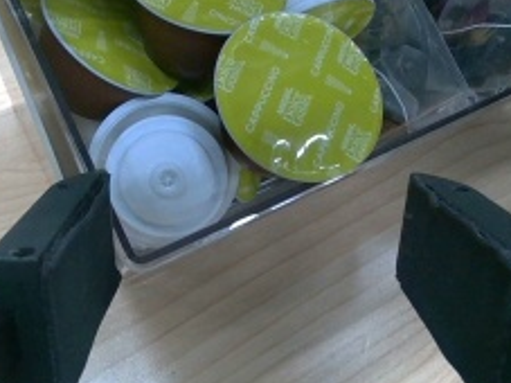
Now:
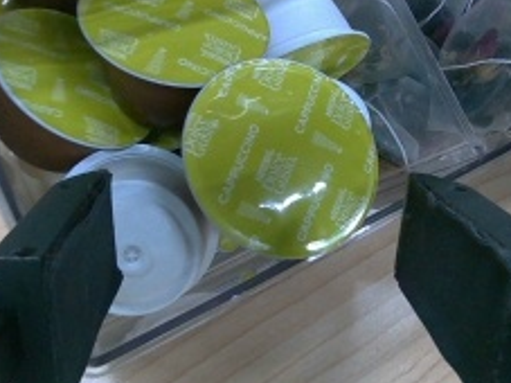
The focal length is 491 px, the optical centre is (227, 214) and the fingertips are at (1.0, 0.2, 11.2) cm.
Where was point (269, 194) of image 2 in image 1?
[288, 126]
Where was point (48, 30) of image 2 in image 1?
out of view
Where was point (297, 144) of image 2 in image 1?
[313, 85]
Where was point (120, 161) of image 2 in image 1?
[154, 106]
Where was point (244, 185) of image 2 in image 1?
[267, 117]
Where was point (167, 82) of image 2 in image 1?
[200, 28]
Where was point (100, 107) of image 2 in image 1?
[136, 58]
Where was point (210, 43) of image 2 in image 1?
out of view
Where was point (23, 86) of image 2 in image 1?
[71, 35]
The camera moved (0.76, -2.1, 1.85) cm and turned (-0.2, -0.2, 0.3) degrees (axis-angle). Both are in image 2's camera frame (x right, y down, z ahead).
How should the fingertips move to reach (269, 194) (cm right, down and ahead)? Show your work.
In image 1: (288, 126)
Lens distortion: small
Corrected for the turn = (288, 126) rotated by (0.2, 0.2, -0.3) degrees = (289, 124)
Shift in y = 124 - 194 = -70 px
Pixels from centre = 124 - 214 = -90 px
Depth = (focal length * move down - pixels from centre * move ahead) / shift = (491 * (-2.1) - (-90) * 1.85) / (-70) = (-1031.1 - (-166.5)) / (-70) = -864.6 / (-70) = 12.4 cm
Right of the camera = (x - centre x) * depth / focal length = (269 - 227) * 12.4 / 491 = 1.1 cm
Down from the camera = (y - centre y) * depth / focal length = (194 - 214) * 12.4 / 491 = -0.5 cm
From the fingertips = (right, down, depth) - fingertips = (1.1, -0.5, 12.4) - (1.0, 0.2, 11.2) = (0.1, -0.7, 1.2) cm
Would the fingertips close on that exact spot? maybe
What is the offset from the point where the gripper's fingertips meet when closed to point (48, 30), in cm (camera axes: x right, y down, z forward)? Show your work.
In image 1: out of view, so can't triangulate
Depth ≈ 14.9 cm
Right of the camera = (x - centre x) * depth / focal length = (48 - 227) * 14.9 / 491 = -5.4 cm
Down from the camera = (y - centre y) * depth / focal length = (30 - 214) * 14.9 / 491 = -5.6 cm
From the fingertips = (right, down, depth) - fingertips = (-5.4, -5.6, 14.9) - (1.0, 0.2, 11.2) = (-6.4, -5.8, 3.7) cm
Would the fingertips close on that exact spot? no
